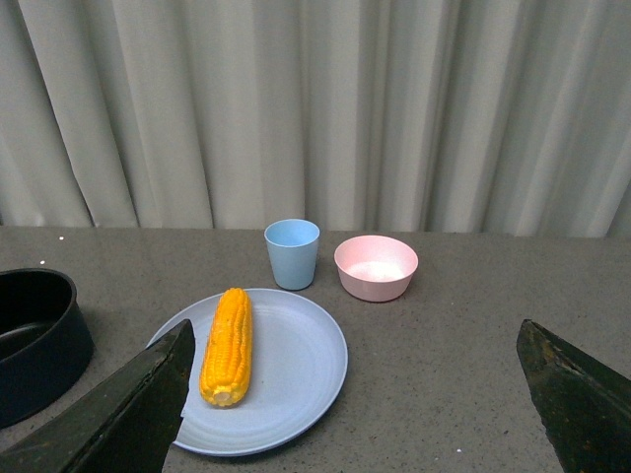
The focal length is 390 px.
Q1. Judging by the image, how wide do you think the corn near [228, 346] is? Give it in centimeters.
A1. about 4.8 cm

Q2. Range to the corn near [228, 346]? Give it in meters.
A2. about 0.405 m

